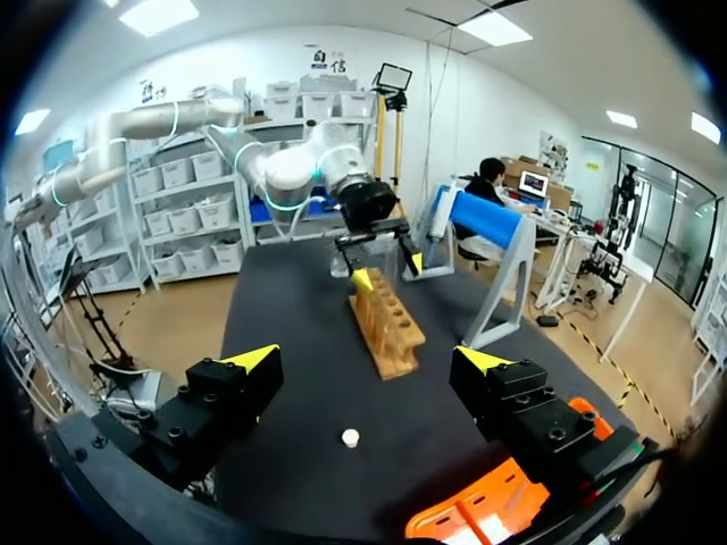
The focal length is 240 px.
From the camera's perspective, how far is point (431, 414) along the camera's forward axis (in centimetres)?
31.0

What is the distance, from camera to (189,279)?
1.99 m

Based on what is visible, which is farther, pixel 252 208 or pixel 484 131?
pixel 484 131

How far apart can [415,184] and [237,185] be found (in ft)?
6.44

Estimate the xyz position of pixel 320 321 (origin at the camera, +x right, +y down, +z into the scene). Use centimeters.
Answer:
(-10.4, 12.4, 50.8)

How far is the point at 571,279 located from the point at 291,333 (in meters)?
2.61

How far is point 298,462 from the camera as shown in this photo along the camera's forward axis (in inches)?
9.24

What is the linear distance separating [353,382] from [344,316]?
0.589 ft

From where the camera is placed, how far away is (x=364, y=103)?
1.69 metres

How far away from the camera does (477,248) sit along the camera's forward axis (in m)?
1.80

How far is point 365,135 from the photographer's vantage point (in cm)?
215.9

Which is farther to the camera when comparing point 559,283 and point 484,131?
point 484,131

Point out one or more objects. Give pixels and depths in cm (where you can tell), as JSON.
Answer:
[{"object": "stopper", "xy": [350, 436], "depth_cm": 25.9}, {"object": "rack", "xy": [386, 325]}]

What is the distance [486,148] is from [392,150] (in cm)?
150.1

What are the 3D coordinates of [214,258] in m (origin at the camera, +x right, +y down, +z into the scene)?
(-1.525, -0.068, 2.023)

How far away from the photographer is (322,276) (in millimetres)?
677

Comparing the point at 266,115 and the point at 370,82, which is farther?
the point at 370,82

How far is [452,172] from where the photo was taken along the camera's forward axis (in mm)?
2820
